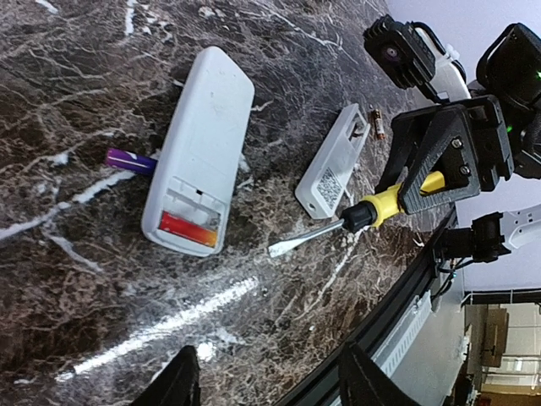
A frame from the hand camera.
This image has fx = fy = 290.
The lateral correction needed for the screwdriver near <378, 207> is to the right.
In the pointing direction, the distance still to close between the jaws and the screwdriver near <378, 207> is 3 inches.
